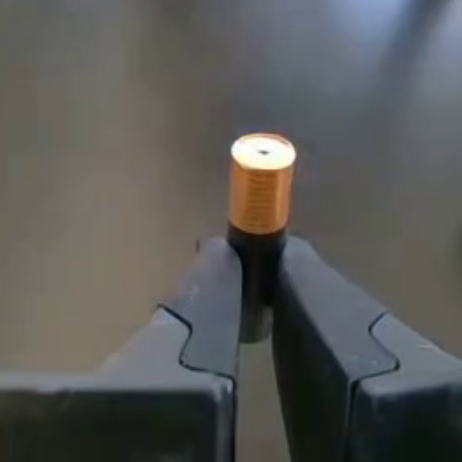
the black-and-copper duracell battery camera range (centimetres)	10
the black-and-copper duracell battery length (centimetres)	4
